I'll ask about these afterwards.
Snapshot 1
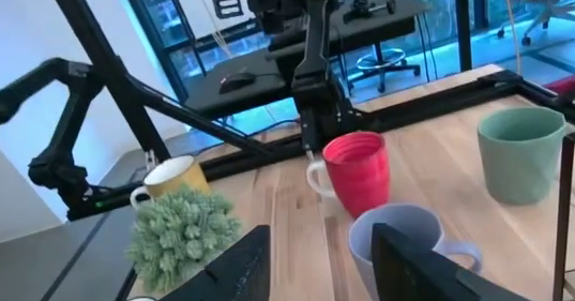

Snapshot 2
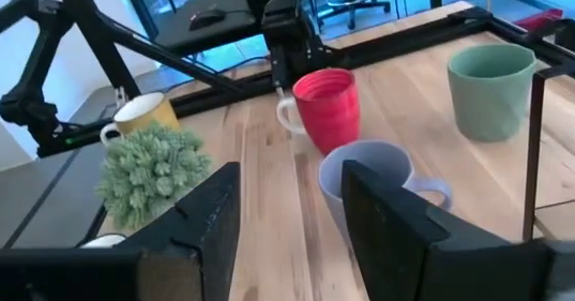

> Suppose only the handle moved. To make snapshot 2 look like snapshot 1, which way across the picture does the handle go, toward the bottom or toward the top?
toward the bottom
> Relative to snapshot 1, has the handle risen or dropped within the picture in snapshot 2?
risen
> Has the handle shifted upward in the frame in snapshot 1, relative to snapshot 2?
no
